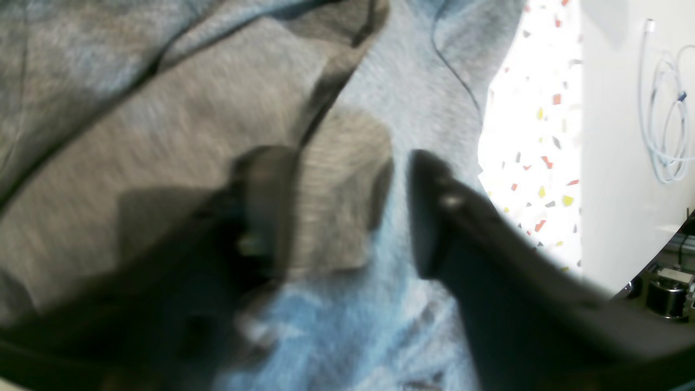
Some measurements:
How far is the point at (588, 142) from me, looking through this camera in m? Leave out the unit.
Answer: 0.306
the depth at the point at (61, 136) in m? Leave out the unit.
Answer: 0.103
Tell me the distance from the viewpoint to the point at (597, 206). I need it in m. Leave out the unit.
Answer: 0.329
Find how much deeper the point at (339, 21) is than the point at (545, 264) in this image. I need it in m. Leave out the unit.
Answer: 0.083
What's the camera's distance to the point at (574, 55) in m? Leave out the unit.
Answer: 0.278
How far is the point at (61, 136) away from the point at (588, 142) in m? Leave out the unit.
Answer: 0.407
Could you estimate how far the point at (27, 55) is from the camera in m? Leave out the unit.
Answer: 0.097
